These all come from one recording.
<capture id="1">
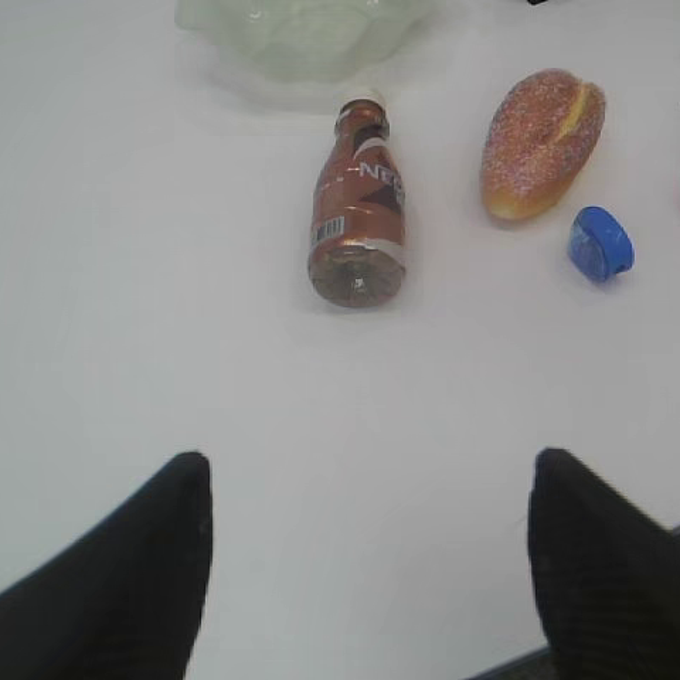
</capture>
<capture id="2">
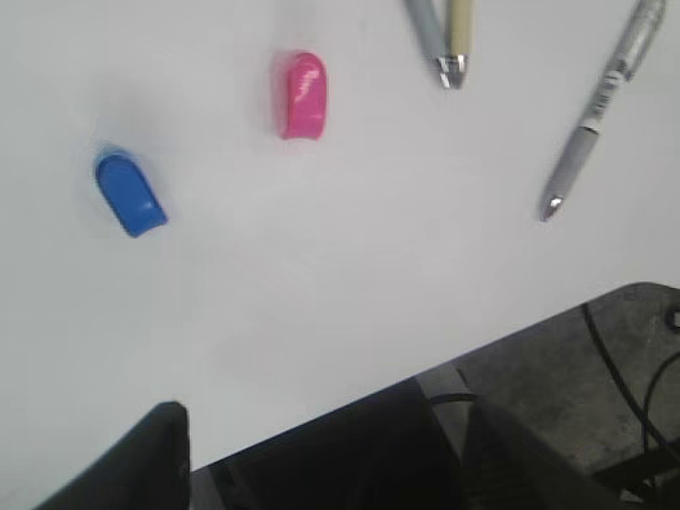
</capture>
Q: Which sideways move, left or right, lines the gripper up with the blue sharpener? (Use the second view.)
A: left
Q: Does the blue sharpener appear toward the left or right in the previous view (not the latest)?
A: right
